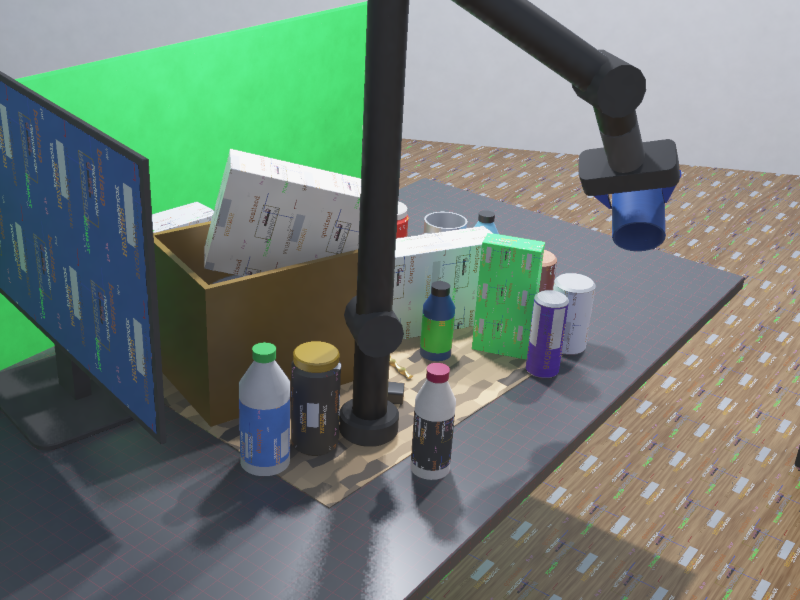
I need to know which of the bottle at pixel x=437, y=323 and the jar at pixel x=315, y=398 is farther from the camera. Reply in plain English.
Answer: Measured from the camera, the farther of the bottle at pixel x=437, y=323 and the jar at pixel x=315, y=398 is the bottle.
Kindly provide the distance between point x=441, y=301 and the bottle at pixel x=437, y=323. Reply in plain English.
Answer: Straight-line distance, point x=441, y=301 to the bottle at pixel x=437, y=323: 0.04 meters.
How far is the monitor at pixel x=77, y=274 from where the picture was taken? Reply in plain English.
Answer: Along the camera's viewing axis, the monitor at pixel x=77, y=274 is 1.33 meters out.
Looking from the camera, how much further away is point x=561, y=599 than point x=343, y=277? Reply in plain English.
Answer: The offset in depth of point x=561, y=599 relative to point x=343, y=277 is 0.58 meters.
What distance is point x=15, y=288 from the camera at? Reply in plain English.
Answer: From the viewpoint of this photo, point x=15, y=288 is 1.53 meters away.
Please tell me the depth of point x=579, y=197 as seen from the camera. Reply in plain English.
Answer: Looking through the camera, point x=579, y=197 is about 4.02 meters away.
